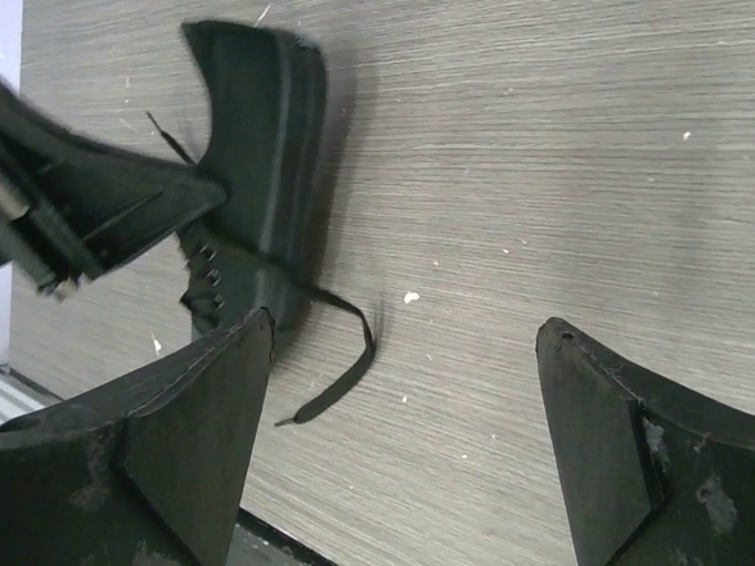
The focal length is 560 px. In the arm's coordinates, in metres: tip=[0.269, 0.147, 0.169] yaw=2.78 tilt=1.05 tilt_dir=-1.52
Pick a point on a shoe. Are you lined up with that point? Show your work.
Shoe: at (257, 142)
Spot straight below the gripper: (589, 302)
Offset right in the picture ~ -0.164 m
Offset up in the picture ~ 0.089 m
Picture right, in the arm's axes = (cos(yaw), sin(yaw)) = (cos(2.78), sin(2.78)) = (-0.935, 0.354)
Picture up, in the arm's axes = (-sin(yaw), cos(yaw)) = (-0.354, -0.935)
Move = offset right * picture right + offset up * picture up = -0.164 * (-0.935, 0.354) + 0.089 * (-0.354, -0.935) = (0.122, -0.141) m
Target = tip + move = (0.269, 0.147) + (0.122, -0.141) = (0.391, 0.006) m
Length of the move = sqrt(0.122**2 + (-0.141)**2) = 0.186 m
Lined up (within 0.02 m)? 0.186 >= 0.02, so no
